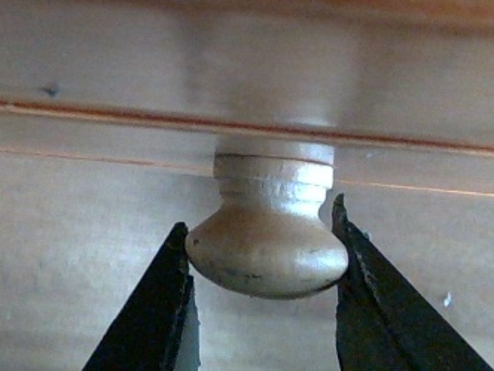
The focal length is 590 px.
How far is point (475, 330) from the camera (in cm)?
39.7
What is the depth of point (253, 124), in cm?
8.3
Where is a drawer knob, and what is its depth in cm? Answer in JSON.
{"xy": [265, 240], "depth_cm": 8.2}
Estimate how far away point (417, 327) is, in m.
0.07
